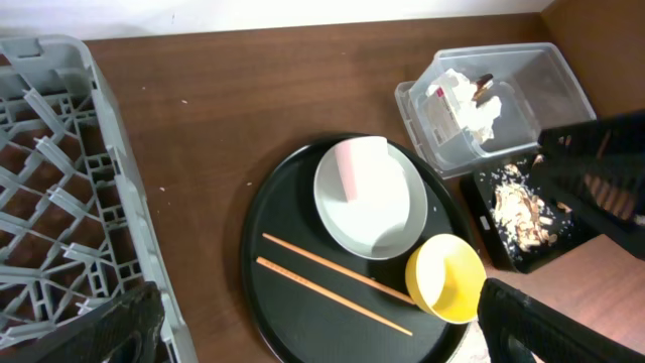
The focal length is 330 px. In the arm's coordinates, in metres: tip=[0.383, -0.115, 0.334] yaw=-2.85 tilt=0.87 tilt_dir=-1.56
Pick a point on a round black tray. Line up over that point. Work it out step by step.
Round black tray: pixel (287, 202)
Going straight down, the gripper lands at: (234, 304)
Offset right in the image ~ 0.059 m
Offset up in the image ~ 0.136 m
Image right, in the arm's axes = (cos(yaw), sin(yaw)) = (cos(-2.85), sin(-2.85)) = (-0.958, -0.287)
Image up, in the arm's axes = (-sin(yaw), cos(yaw)) = (0.287, -0.958)
Move = offset right * image right + offset up * image up = 0.059 * (-0.958, -0.287) + 0.136 * (0.287, -0.958) = (-0.017, -0.147) m
Target = tip + move = (0.383, -0.115) + (-0.017, -0.147) = (0.366, -0.262) m
Distance to move = sqrt((-0.017)**2 + (-0.147)**2) = 0.148 m
Lined up before moving (within 0.02 m)? 0.148 >= 0.02, so no
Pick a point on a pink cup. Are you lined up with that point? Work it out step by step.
Pink cup: pixel (361, 168)
Going straight down, the gripper lands at: (234, 304)
Offset right in the image ~ 0.170 m
Offset up in the image ~ 0.201 m
Image right, in the arm's axes = (cos(yaw), sin(yaw)) = (cos(-2.85), sin(-2.85)) = (-0.958, -0.287)
Image up, in the arm's axes = (-sin(yaw), cos(yaw)) = (0.287, -0.958)
Move = offset right * image right + offset up * image up = 0.170 * (-0.958, -0.287) + 0.201 * (0.287, -0.958) = (-0.105, -0.241) m
Target = tip + move = (0.383, -0.115) + (-0.105, -0.241) = (0.278, -0.356) m
Distance to move = sqrt((-0.105)**2 + (-0.241)**2) = 0.263 m
Lined up (within 0.02 m)? 0.263 >= 0.02, so no
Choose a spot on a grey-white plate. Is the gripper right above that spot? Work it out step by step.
Grey-white plate: pixel (388, 227)
Going straight down, the gripper lands at: (234, 304)
Offset right in the image ~ 0.217 m
Offset up in the image ~ 0.113 m
Image right, in the arm's axes = (cos(yaw), sin(yaw)) = (cos(-2.85), sin(-2.85)) = (-0.958, -0.287)
Image up, in the arm's axes = (-sin(yaw), cos(yaw)) = (0.287, -0.958)
Move = offset right * image right + offset up * image up = 0.217 * (-0.958, -0.287) + 0.113 * (0.287, -0.958) = (-0.175, -0.171) m
Target = tip + move = (0.383, -0.115) + (-0.175, -0.171) = (0.208, -0.286) m
Distance to move = sqrt((-0.175)**2 + (-0.171)**2) = 0.245 m
Lined up (within 0.02 m)? 0.245 >= 0.02, so no
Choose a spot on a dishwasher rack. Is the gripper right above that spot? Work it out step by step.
Dishwasher rack: pixel (60, 202)
Going straight down, the gripper lands at: (234, 304)
Offset right in the image ~ -0.176 m
Offset up in the image ~ 0.087 m
Image right, in the arm's axes = (cos(yaw), sin(yaw)) = (cos(-2.85), sin(-2.85)) = (-0.958, -0.287)
Image up, in the arm's axes = (-sin(yaw), cos(yaw)) = (0.287, -0.958)
Move = offset right * image right + offset up * image up = -0.176 * (-0.958, -0.287) + 0.087 * (0.287, -0.958) = (0.194, -0.033) m
Target = tip + move = (0.383, -0.115) + (0.194, -0.033) = (0.577, -0.148) m
Distance to move = sqrt(0.194**2 + (-0.033)**2) = 0.197 m
Lined up (within 0.02 m)? 0.197 >= 0.02, so no
